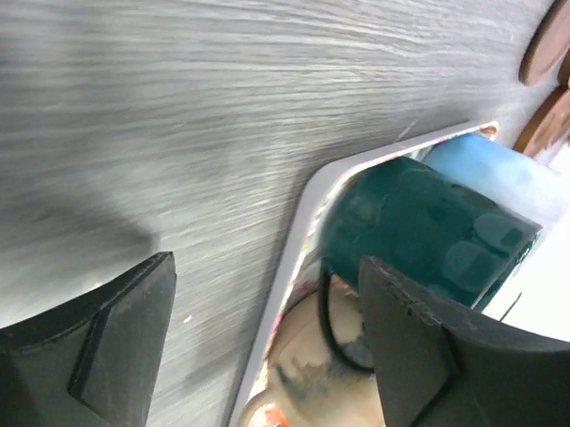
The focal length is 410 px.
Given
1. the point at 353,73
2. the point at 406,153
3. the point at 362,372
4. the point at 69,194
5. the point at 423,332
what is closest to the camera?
the point at 423,332

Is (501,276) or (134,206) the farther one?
(501,276)

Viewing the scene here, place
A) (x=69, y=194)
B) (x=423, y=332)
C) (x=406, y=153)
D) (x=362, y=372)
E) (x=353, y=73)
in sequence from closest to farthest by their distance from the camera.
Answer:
(x=423, y=332)
(x=69, y=194)
(x=353, y=73)
(x=362, y=372)
(x=406, y=153)

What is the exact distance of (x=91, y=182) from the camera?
0.381ft

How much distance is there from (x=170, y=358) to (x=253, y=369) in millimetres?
80

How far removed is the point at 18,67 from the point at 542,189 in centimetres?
26.3

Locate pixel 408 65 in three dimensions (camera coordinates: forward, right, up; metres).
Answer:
(0.201, 0.061, 0.073)

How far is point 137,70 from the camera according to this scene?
0.106m

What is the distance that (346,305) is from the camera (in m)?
0.229

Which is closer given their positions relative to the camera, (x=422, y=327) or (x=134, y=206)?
(x=422, y=327)

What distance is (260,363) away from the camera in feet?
0.852

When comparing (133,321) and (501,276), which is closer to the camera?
(133,321)

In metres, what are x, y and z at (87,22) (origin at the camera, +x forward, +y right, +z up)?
(0.091, -0.046, 0.044)

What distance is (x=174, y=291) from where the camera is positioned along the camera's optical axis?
0.148m

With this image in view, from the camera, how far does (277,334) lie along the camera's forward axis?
0.834ft

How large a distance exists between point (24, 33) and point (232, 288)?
0.151 m

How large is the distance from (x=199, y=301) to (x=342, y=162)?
0.317 feet

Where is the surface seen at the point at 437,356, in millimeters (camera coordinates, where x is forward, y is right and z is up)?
(80, 30, -28)

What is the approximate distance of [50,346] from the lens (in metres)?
0.067

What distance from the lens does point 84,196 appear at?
117 millimetres

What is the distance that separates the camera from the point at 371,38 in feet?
0.555

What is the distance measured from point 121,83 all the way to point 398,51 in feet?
0.436

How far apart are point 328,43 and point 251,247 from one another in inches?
3.88
